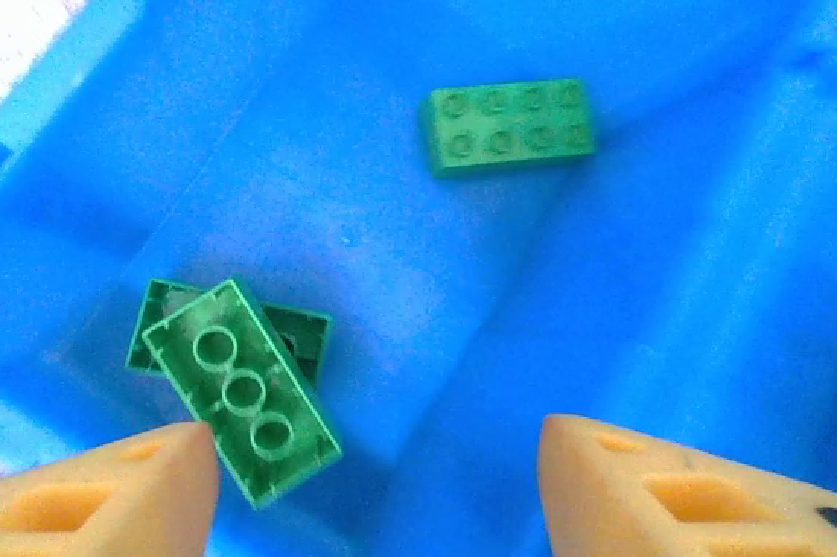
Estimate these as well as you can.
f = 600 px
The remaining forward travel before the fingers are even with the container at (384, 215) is 14.9 cm.
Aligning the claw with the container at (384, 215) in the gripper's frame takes 0.4 cm right and 2.8 cm down.
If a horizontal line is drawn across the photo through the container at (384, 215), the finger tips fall below it.
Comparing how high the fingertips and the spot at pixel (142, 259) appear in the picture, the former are lower.
